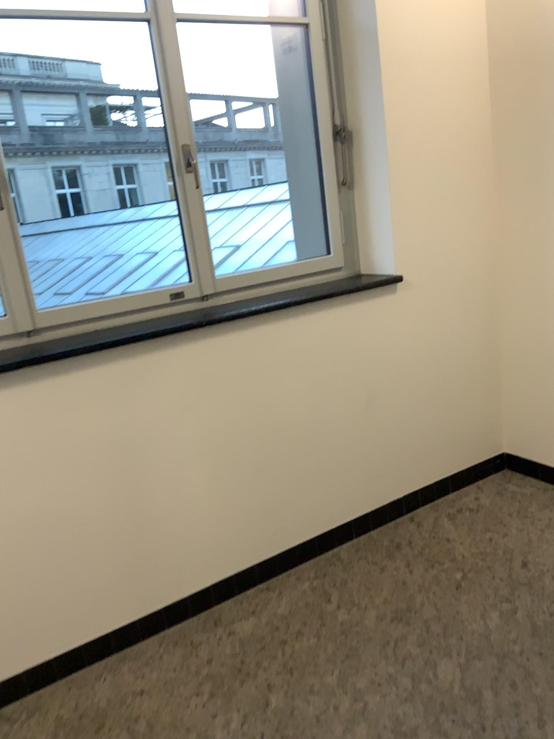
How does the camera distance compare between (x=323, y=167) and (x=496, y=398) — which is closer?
(x=323, y=167)

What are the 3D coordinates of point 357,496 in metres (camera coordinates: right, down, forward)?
(0.36, 0.59, 2.68)

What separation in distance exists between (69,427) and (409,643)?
1.32 metres

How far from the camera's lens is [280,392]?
2383 millimetres

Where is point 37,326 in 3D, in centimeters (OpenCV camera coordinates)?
(-80, -12, 207)

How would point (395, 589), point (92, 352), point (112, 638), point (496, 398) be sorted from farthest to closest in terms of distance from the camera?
point (496, 398) → point (395, 589) → point (112, 638) → point (92, 352)

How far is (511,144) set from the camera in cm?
268

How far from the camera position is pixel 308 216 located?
8.84 feet

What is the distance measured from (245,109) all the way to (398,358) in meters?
2.59

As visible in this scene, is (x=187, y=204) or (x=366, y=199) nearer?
(x=187, y=204)

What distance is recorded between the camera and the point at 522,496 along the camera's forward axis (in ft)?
9.36

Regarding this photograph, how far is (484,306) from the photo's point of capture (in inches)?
116

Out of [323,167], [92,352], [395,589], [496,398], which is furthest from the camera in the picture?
[496,398]

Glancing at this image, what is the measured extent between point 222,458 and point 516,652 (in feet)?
3.81

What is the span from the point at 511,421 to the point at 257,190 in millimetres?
2580

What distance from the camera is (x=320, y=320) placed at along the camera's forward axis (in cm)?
243

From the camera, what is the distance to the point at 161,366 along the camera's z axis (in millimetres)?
2109

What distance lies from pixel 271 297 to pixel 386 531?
1.15 metres

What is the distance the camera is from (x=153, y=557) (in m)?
2.20

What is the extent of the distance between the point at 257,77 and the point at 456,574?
357 centimetres

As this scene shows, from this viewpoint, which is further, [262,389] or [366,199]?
[366,199]

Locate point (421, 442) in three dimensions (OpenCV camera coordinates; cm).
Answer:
(67, 37, 284)

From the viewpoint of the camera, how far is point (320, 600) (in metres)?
2.30
